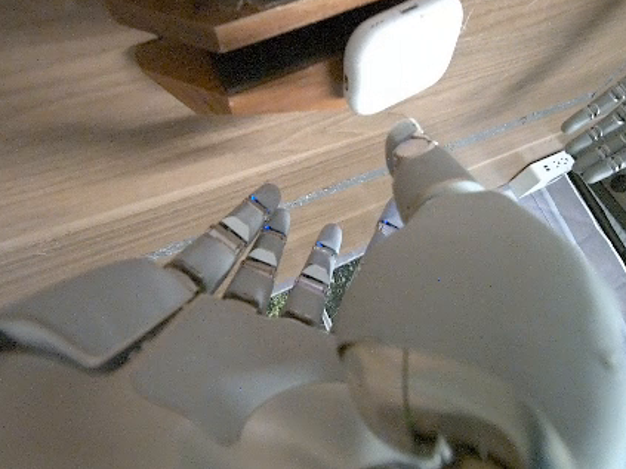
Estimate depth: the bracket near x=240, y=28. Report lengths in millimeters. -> approximately 144 mm
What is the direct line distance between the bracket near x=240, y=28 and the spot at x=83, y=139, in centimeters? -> approximately 11.6 cm
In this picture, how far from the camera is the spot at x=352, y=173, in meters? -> approximately 0.387 m
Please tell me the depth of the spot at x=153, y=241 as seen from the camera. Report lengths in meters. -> approximately 0.309 m
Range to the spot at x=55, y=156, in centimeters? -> approximately 19.2 cm
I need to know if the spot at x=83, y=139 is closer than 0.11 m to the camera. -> no
